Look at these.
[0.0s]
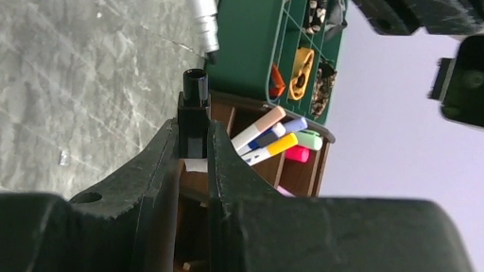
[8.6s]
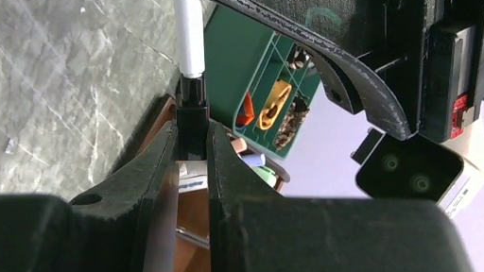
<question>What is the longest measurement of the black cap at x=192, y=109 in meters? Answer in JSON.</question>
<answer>{"estimate_m": 0.031}</answer>
